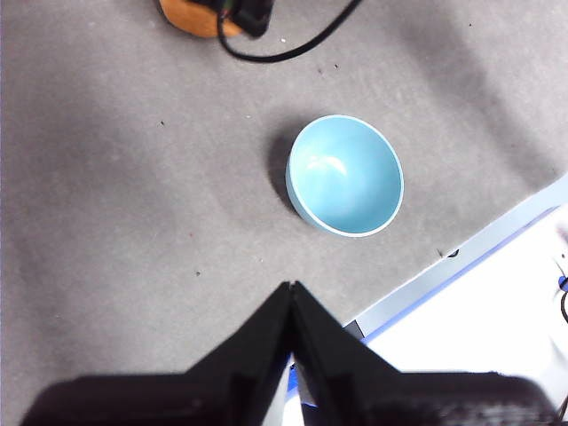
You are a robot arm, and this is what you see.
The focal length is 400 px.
Q1. left/right distance from the fingertips to the potato seen at 191,19
Use millimetres.
A1. 96 millimeters to the left.

Q2. The empty bowl seen at 345,174 is on the left or the right of the end effector?
A2. Right.

Q3. how far forward along the tool axis is the potato seen at 191,19 relative to the finger tips
Use millimetres.
A3. Approximately 321 millimeters.

Q4. From what the wrist cam shows, up or down to be dead-on the potato seen at 191,19?
A4. Up.

Q5. find the forward offset of the empty bowl seen at 345,174 from the fingertips along the tool axis
Use millimetres.
A5. Approximately 312 millimeters.

